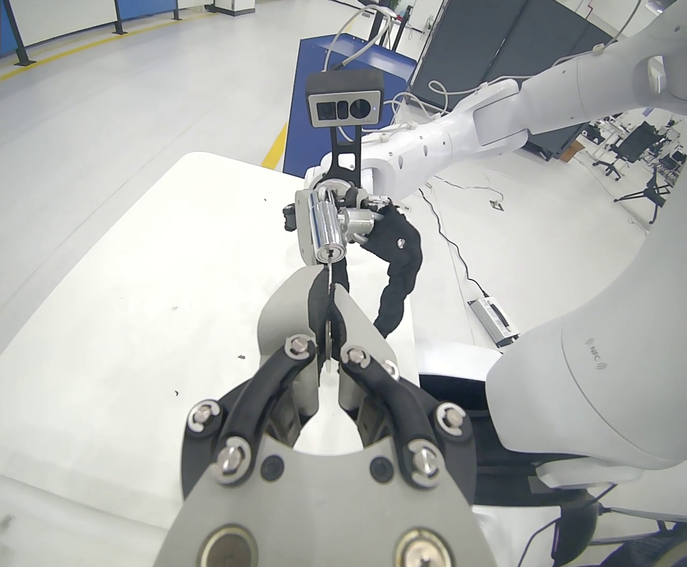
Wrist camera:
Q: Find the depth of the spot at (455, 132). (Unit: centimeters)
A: 38.7 cm
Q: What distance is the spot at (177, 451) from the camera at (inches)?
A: 11.5 in
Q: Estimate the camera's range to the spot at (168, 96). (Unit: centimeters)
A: 209.9 cm
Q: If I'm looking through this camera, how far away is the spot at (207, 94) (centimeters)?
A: 227.0 cm
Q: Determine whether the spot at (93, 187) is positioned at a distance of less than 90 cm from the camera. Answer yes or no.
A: No
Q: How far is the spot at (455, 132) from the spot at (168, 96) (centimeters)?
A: 271.8 cm
